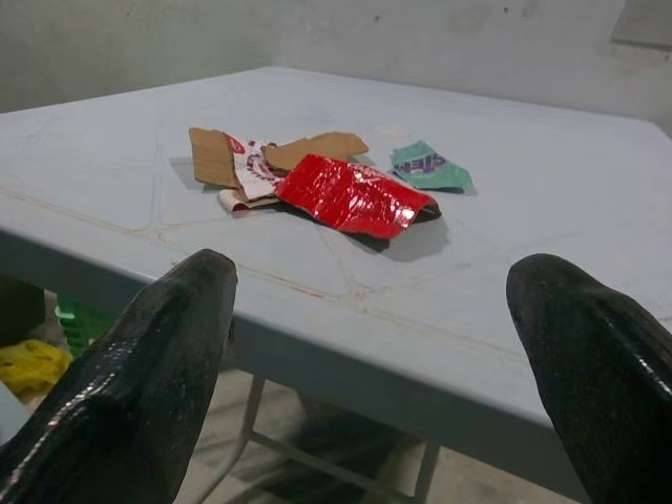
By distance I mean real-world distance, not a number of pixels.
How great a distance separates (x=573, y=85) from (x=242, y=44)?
70.6 cm

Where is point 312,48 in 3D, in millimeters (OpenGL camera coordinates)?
(-49, 424, -918)

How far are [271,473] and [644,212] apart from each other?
790 mm

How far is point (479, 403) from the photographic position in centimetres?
19.3

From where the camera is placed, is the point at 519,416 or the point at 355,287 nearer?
the point at 519,416

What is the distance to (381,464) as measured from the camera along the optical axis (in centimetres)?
88.6

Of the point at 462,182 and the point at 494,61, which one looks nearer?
the point at 462,182

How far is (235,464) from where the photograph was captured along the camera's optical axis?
2.684 ft

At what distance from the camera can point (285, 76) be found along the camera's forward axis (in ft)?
2.824

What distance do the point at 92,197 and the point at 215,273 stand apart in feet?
0.922

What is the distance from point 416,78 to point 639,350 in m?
0.914

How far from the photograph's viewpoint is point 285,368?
0.756ft

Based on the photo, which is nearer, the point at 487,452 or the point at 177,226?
the point at 487,452

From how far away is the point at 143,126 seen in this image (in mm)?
476

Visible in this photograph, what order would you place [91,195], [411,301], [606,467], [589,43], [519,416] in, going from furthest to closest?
[589,43] → [91,195] → [411,301] → [519,416] → [606,467]

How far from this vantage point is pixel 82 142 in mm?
415

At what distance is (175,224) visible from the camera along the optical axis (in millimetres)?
296

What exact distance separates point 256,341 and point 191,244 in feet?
0.281

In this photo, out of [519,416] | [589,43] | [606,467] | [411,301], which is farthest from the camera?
[589,43]

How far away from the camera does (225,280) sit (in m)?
0.094

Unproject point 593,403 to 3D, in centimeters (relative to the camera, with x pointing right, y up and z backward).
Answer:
(4.3, -2.6, -7.0)

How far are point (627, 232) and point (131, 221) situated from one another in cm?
38.6

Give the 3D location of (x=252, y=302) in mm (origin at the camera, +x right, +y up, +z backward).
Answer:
(-45, -31, -231)
